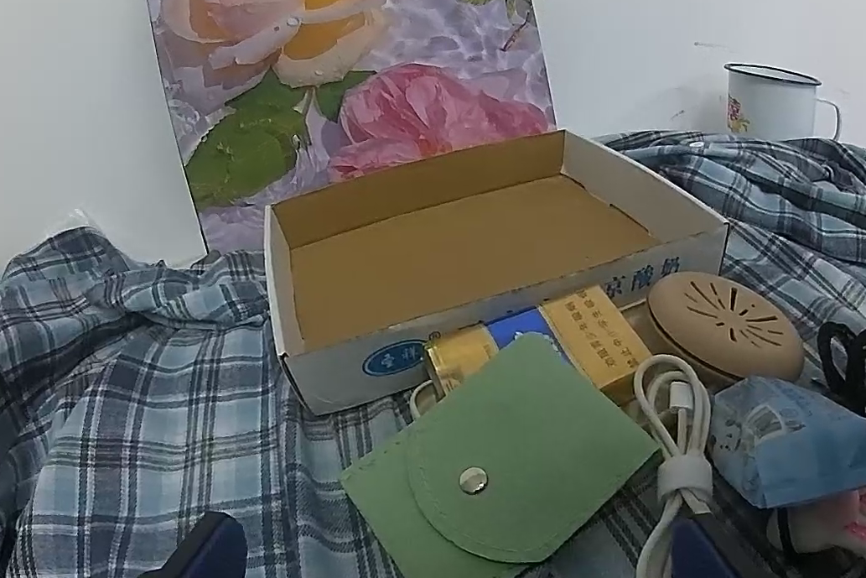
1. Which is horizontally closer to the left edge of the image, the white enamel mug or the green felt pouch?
the green felt pouch
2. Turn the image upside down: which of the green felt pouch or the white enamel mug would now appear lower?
the white enamel mug
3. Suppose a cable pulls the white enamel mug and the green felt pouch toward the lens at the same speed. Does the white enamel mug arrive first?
no
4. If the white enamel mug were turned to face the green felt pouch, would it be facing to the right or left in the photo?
left
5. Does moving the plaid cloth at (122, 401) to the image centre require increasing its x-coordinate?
yes
